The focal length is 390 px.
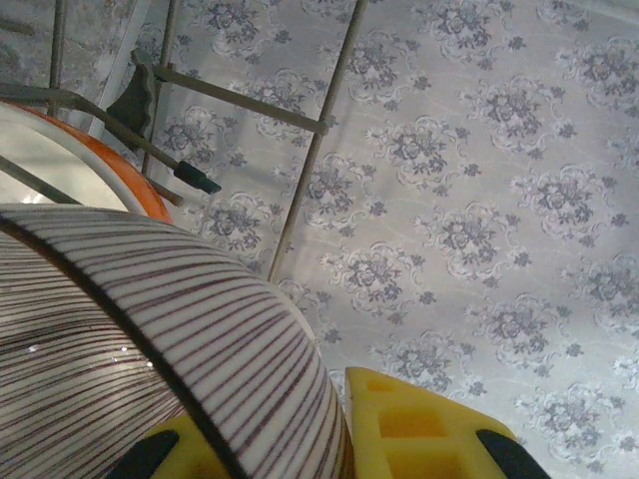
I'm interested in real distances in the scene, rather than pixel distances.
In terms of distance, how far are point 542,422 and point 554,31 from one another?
1.089 feet

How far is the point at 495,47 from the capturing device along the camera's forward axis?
0.332 metres

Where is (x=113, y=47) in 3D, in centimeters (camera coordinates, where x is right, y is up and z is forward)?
(-13.9, 12.9, 25.8)

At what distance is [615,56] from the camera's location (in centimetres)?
32.7

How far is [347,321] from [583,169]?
0.781ft

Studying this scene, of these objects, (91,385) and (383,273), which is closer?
(91,385)

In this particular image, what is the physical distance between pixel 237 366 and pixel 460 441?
0.118 feet

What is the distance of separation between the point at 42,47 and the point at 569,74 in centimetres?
38.3

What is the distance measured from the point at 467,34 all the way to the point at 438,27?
2.6 centimetres

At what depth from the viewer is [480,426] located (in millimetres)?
63

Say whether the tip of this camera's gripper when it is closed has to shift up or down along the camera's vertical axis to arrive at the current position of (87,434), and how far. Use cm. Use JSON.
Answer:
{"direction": "down", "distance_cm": 2.4}

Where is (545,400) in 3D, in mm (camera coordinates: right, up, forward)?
(189, -135, 324)

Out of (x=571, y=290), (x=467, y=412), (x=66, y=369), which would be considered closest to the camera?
(x=467, y=412)

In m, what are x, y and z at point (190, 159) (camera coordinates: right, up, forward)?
(-0.115, 0.071, 0.343)

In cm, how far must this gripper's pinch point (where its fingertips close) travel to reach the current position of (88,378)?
8.1

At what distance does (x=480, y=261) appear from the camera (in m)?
0.330

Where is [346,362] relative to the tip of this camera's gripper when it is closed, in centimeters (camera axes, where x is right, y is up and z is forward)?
(2.1, -7.0, 24.0)

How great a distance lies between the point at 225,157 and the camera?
342 mm

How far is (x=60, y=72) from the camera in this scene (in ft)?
0.738

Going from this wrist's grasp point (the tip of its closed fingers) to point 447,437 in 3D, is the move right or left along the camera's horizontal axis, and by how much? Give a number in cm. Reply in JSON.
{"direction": "right", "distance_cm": 1.9}

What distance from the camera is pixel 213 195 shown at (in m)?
0.341

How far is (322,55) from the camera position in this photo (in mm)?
341

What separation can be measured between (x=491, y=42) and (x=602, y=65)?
0.310ft

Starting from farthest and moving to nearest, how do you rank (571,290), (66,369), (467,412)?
(571,290) → (66,369) → (467,412)

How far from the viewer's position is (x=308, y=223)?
33.8 centimetres

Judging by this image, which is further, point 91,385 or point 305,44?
point 305,44

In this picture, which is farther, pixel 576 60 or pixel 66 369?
pixel 576 60
